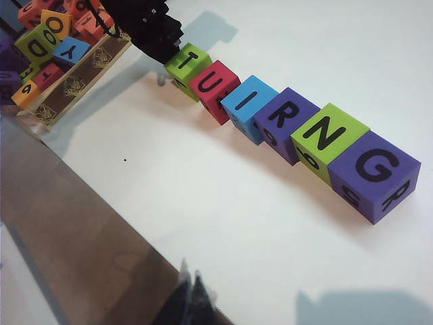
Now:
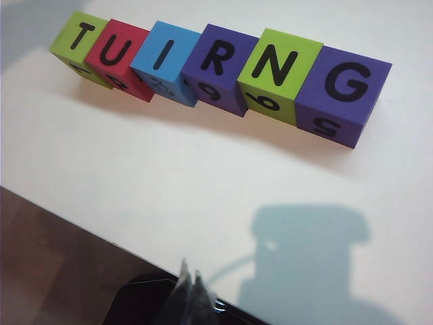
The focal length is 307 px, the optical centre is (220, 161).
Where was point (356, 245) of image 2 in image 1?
out of view
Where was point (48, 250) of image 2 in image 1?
[119, 271]
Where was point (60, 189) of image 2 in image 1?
[171, 234]
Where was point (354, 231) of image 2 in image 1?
out of view
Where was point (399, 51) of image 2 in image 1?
out of view
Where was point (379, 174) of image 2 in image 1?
out of view
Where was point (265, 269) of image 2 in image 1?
out of view
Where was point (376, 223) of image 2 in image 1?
out of view
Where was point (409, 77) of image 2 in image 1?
out of view
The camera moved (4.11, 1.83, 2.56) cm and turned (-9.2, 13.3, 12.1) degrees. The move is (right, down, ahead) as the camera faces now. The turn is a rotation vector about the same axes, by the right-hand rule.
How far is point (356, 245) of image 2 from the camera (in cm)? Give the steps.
Match in image 1: out of view, so can't triangulate
Depth: about 23.2 cm
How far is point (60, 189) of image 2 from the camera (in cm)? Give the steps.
Match in image 1: (171, 234)
Lens distortion: small
Without the rotation = (171, 234) rotated by (9.2, -13.3, -12.1) degrees = (109, 203)
Disparity in x = 109 - 60 = 49 px
Pixels from centre = 109 - 220 = -111 px
Depth = (focal length * move right - pixels from centre * move ahead) / disparity = (307 * 4.11 - (-111) * 2.56) / 49 = (1261.77 - (-284.16)) / 49 = 1545.93 / 49 = 31.5 cm
